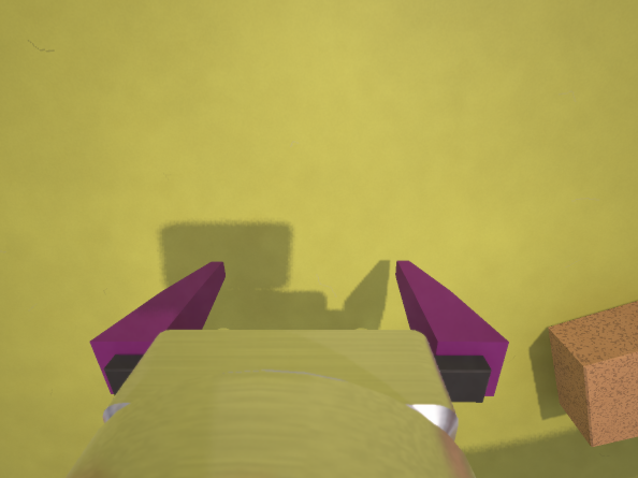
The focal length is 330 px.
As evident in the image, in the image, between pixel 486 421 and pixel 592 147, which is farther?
pixel 486 421

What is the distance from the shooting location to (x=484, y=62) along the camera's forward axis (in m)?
0.121

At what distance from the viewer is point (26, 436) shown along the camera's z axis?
0.221m

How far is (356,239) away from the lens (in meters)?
0.154

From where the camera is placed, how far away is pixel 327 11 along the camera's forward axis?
0.115 m

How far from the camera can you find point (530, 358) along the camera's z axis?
7.37 inches

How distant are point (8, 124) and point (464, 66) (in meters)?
0.180

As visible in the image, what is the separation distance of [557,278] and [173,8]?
0.205 meters

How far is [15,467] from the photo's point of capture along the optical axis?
0.237 metres

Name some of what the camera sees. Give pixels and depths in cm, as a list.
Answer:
- box (613, 371): 15.2 cm

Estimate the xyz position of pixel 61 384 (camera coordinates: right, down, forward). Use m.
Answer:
(-0.154, 0.087, 0.199)

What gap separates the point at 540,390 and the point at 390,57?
210 mm

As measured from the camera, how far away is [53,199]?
14.7 centimetres

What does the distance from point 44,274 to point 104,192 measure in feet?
0.196

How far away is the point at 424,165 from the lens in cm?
13.8

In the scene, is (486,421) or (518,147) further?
(486,421)

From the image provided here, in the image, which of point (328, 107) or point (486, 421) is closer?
point (328, 107)

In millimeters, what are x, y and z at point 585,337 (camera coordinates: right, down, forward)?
(135, 50, 163)
